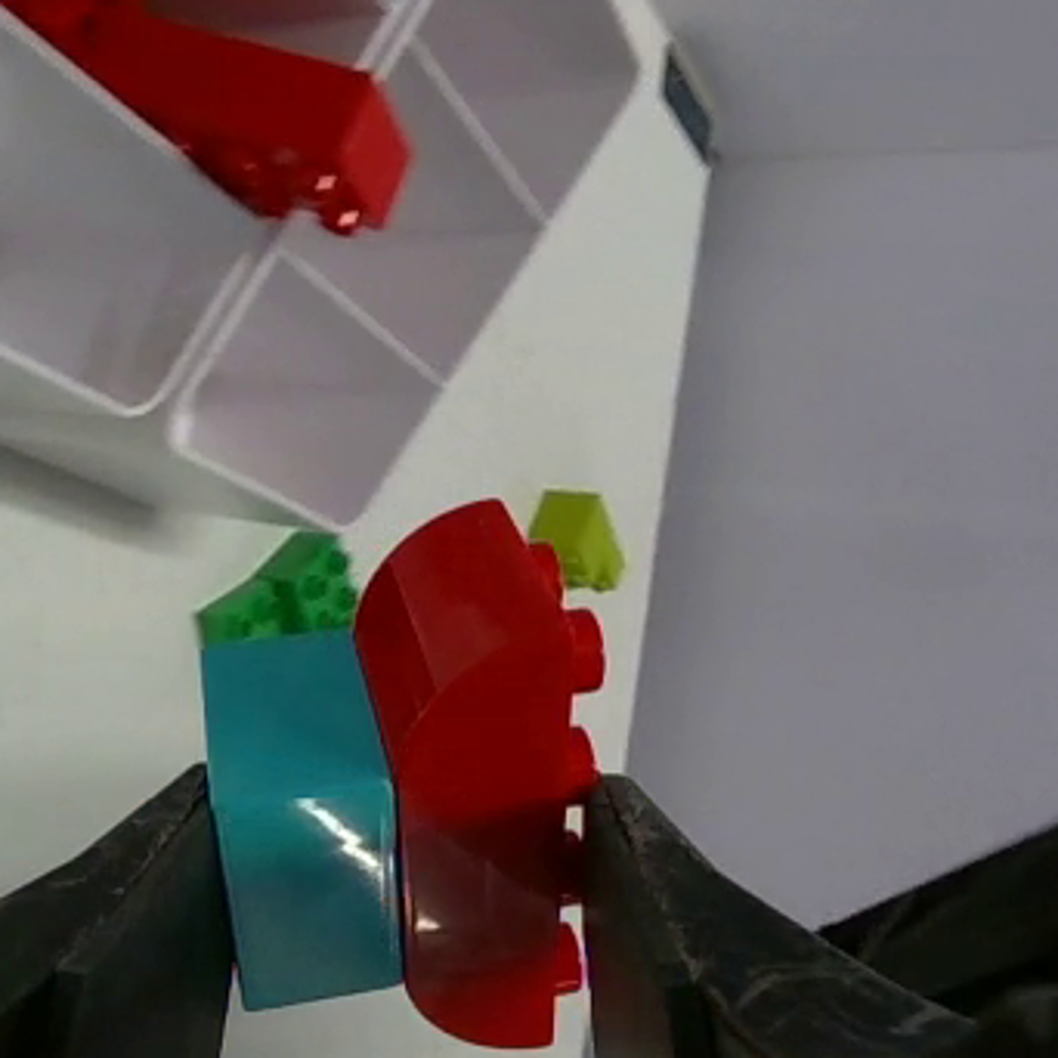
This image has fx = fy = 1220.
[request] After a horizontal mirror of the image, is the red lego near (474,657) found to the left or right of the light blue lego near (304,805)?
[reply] Left.
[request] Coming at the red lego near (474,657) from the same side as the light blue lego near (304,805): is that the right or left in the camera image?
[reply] Left.
